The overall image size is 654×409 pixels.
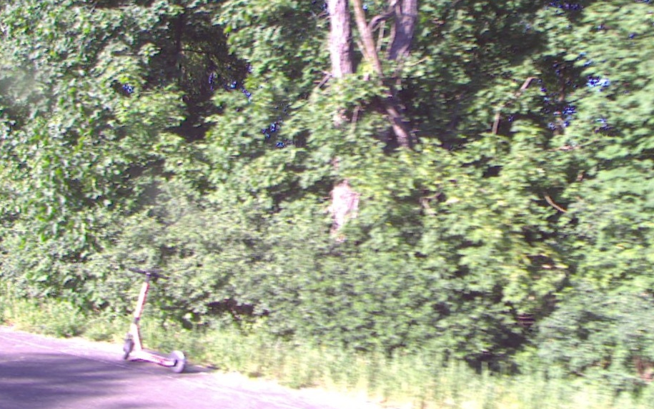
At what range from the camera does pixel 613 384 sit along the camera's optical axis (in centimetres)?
745

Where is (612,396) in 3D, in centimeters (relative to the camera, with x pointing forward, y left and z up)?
(759, -315, -203)

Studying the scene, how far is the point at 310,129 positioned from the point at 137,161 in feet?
14.2

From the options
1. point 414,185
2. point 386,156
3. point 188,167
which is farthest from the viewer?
point 188,167

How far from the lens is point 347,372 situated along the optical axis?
27.6ft

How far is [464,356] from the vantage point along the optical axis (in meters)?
8.33

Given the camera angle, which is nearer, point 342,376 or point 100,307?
point 342,376

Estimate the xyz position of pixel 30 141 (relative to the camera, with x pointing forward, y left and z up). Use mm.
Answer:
(14940, 6161, 1242)

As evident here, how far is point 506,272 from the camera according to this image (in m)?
8.90

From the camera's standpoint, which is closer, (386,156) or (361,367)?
(361,367)

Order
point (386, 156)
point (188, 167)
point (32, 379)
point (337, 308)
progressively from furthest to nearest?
point (188, 167) > point (386, 156) > point (337, 308) > point (32, 379)

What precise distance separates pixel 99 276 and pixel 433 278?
230 inches

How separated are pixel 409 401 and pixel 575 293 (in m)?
2.38

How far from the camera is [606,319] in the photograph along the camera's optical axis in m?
8.25

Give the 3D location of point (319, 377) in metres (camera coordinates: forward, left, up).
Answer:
(8.43, 0.09, -2.03)

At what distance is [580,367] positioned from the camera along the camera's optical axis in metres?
8.08

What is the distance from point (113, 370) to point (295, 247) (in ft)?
10.7

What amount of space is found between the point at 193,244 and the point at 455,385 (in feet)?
15.5

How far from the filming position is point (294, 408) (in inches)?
290

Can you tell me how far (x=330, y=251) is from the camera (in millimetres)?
10371

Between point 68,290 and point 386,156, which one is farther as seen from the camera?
point 68,290

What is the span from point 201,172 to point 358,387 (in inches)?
220

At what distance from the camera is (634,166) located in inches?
454
